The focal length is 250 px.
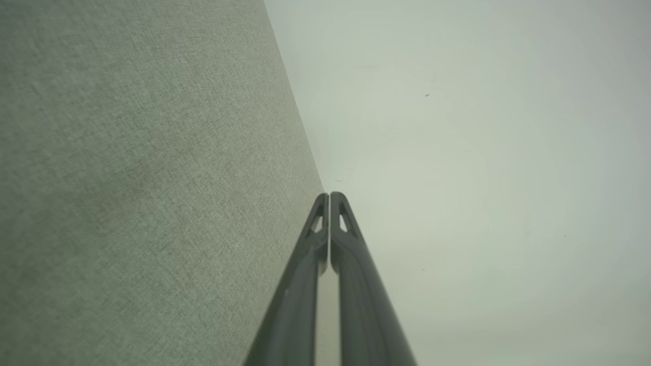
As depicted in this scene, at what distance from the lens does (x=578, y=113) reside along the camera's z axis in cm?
42.1

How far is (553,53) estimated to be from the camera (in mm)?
389

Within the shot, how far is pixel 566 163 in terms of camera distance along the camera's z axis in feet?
1.534

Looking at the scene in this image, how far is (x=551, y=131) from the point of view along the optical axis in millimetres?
442
